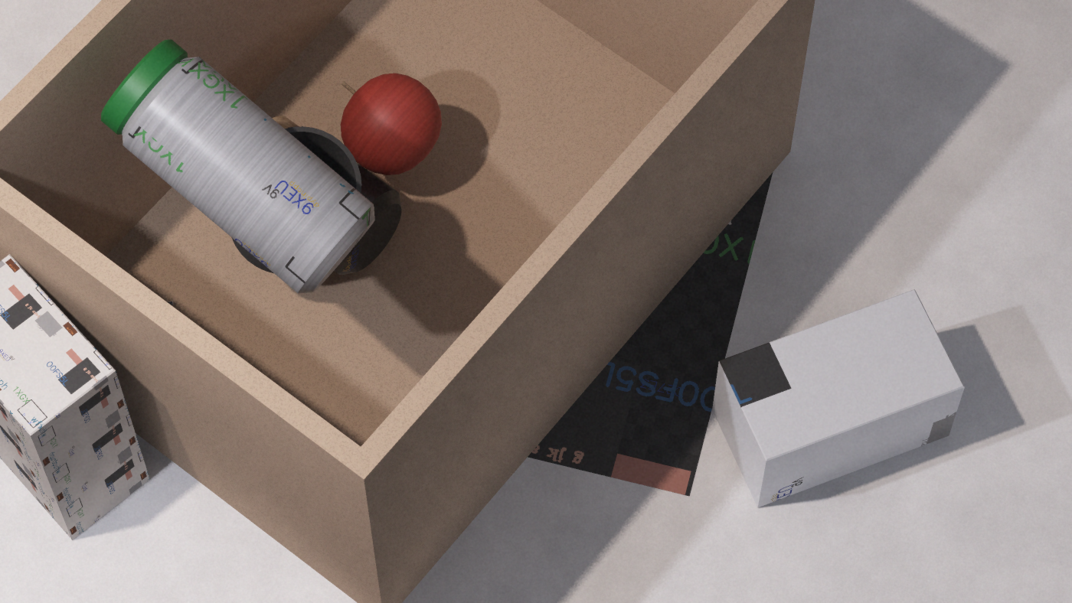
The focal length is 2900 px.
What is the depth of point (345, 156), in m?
1.659
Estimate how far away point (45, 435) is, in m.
1.582
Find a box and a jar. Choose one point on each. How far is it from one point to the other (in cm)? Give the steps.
Box: pixel (61, 410), depth ≈ 157.6 cm
Jar: pixel (238, 166), depth ≈ 157.5 cm
Difference in the image plane ≈ 16.4 cm
Depth difference = 157.6 − 157.5 = 0.1 cm
Total distance = √(difference in the image plane² + depth difference²) = √(16.4² + 0.1²) = 16.4 cm
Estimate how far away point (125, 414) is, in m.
1.636
